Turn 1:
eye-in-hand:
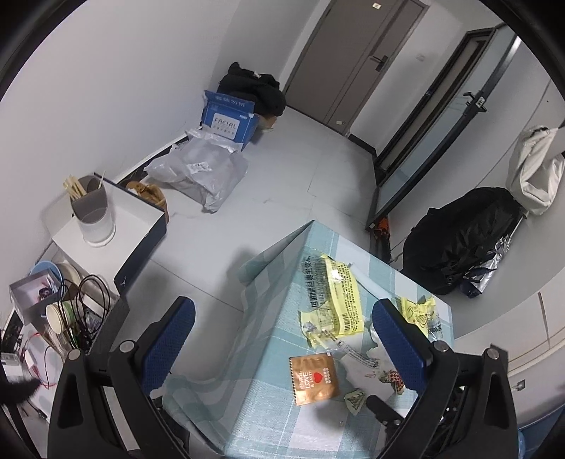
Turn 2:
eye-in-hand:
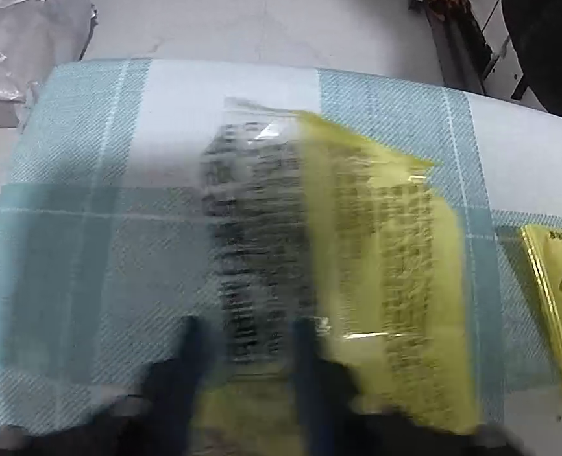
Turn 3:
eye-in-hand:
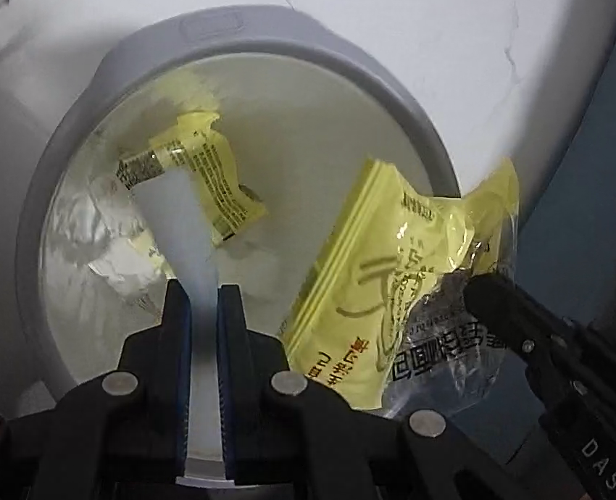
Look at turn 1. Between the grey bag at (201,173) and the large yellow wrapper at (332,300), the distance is 665 millimetres.
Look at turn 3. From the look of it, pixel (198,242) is 118 millimetres from the camera.
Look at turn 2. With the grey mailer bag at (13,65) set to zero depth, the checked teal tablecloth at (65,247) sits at -387 millimetres.
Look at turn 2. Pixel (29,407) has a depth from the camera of 103 millimetres.
